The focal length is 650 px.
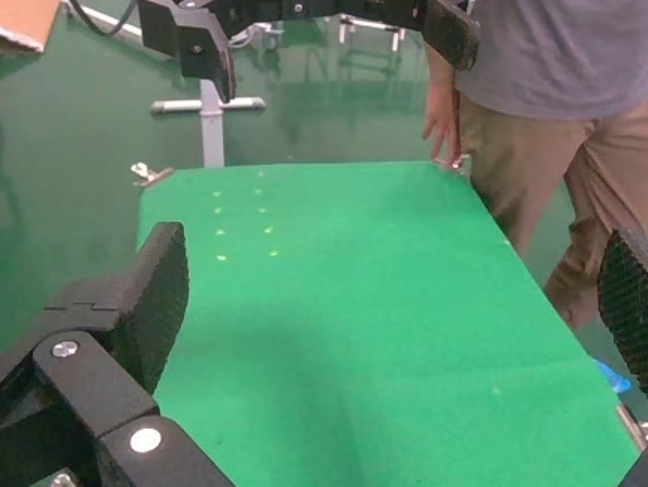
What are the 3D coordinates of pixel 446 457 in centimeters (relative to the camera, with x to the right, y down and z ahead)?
(13.2, 22.7, 70.1)

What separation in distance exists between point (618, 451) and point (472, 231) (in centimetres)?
41.7

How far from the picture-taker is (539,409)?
0.75 metres

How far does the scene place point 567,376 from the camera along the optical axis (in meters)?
0.78

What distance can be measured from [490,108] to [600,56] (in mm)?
178

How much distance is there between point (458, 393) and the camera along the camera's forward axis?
771mm

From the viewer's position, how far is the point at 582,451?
2.294 ft

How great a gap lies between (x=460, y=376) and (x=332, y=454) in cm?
18.7

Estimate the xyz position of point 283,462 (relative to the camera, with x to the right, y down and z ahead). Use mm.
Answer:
(-41, 229, 703)

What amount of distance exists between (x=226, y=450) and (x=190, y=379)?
0.12 metres

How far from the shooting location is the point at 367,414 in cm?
75.2

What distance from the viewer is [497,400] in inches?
29.92

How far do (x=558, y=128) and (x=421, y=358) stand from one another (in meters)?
0.44

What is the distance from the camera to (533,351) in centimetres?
81.6

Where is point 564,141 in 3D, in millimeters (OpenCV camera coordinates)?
(384, -162, 1014)

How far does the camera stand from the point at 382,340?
846 mm

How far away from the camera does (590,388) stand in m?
0.77

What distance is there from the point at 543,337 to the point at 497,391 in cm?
11.6

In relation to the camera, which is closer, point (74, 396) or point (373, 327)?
point (74, 396)
